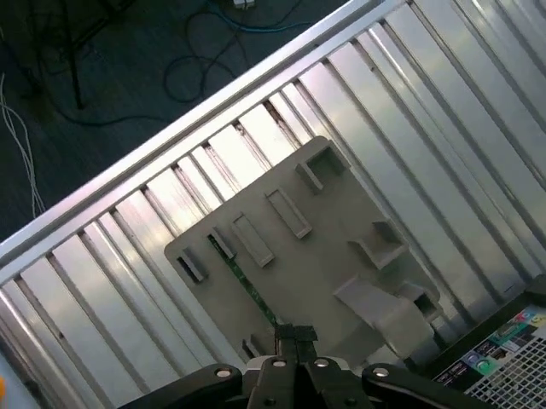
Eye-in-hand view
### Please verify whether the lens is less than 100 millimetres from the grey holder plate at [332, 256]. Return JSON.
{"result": false}

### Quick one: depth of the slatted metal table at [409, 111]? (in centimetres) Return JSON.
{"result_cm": 36.7}

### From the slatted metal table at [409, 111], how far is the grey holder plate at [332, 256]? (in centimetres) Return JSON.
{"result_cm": 18.0}

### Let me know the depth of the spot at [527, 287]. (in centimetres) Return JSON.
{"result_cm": 34.6}

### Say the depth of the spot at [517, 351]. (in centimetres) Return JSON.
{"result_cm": 30.2}

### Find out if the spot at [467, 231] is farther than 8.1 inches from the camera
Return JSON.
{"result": true}

